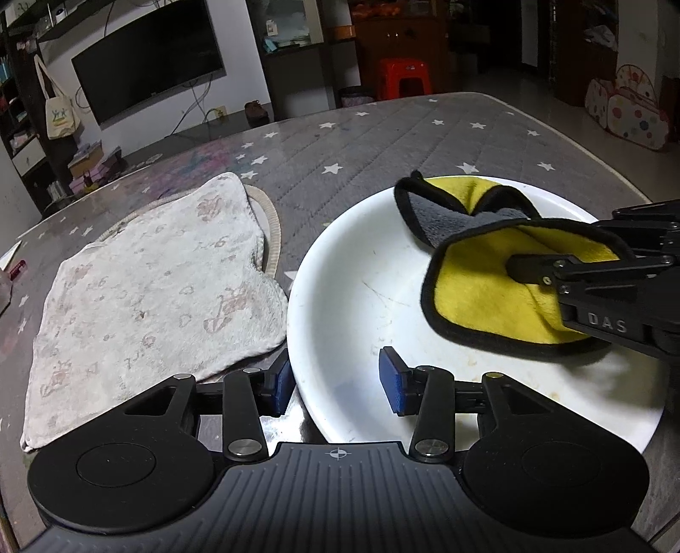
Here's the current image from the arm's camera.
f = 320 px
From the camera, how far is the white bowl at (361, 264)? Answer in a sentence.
Measured from the camera, the white bowl at (361, 264) is 8.0 inches away.
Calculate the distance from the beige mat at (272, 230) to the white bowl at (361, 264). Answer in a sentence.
The direct distance between the beige mat at (272, 230) and the white bowl at (361, 264) works out to 4.4 inches.
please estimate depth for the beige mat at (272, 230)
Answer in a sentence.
The beige mat at (272, 230) appears at a camera distance of 11.0 inches.
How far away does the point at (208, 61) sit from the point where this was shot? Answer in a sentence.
Looking through the camera, the point at (208, 61) is about 64.0 inches away.
